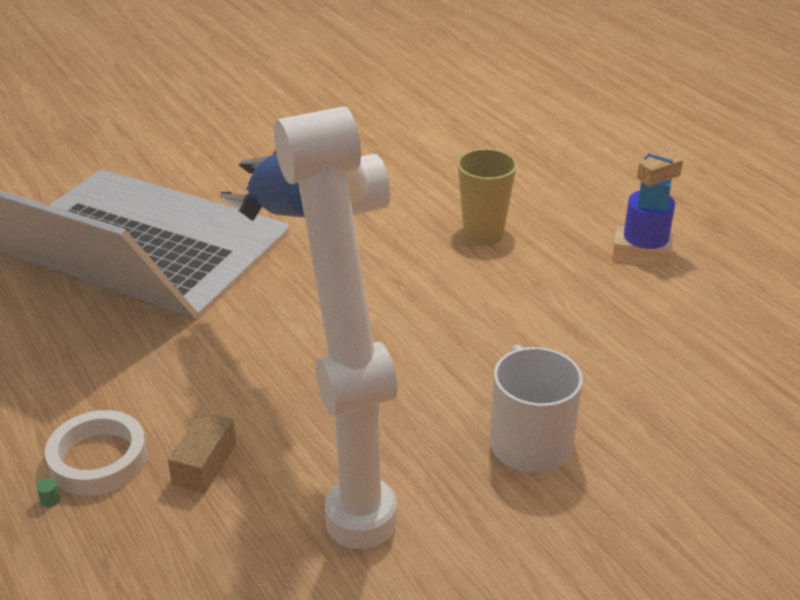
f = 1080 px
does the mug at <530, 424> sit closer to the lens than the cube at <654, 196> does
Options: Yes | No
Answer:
Yes
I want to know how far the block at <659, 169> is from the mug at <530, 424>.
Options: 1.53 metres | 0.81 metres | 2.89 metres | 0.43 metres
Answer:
0.43 metres
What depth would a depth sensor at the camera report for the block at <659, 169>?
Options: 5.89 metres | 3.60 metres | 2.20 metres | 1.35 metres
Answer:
1.35 metres
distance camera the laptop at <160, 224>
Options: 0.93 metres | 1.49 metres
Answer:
1.49 metres
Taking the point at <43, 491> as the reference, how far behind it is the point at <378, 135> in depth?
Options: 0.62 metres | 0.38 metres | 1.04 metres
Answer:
0.62 metres
